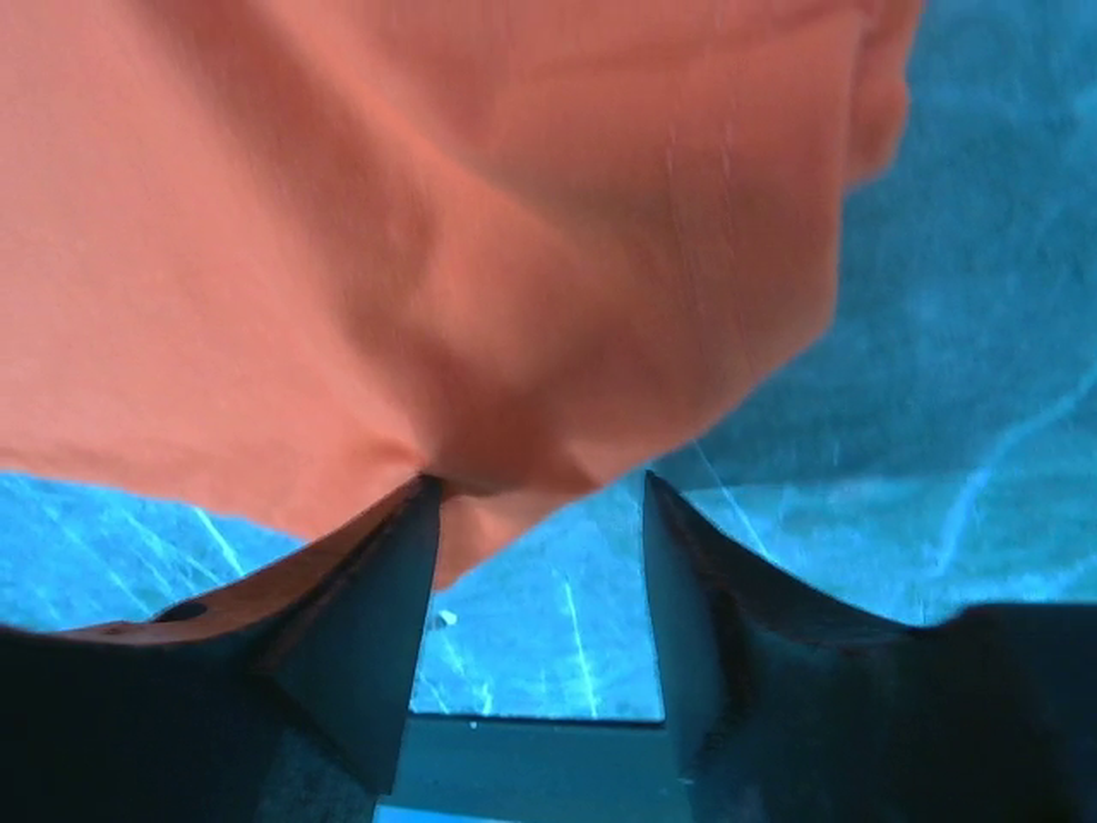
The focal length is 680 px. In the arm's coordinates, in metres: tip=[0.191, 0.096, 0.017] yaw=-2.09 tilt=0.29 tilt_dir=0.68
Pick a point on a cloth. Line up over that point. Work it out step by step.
Cloth: at (333, 249)
Where the gripper would land: (544, 474)
Offset right in the image ≈ -0.040 m
Offset up in the image ≈ 0.051 m
Image right, in the arm's axes = (cos(yaw), sin(yaw)) = (cos(-2.09), sin(-2.09)) = (-0.496, -0.868)
Image up, in the arm's axes = (-sin(yaw), cos(yaw)) = (0.868, -0.496)
Move = offset right * image right + offset up * image up = -0.040 * (-0.496, -0.868) + 0.051 * (0.868, -0.496) = (0.064, 0.009) m
New position = tip + move = (0.191, 0.096) + (0.064, 0.009) = (0.255, 0.105) m
Distance to move = sqrt(0.064^2 + 0.009^2) = 0.065 m
Lined up to begin with (within 0.02 m)? 0.065 >= 0.02, so no
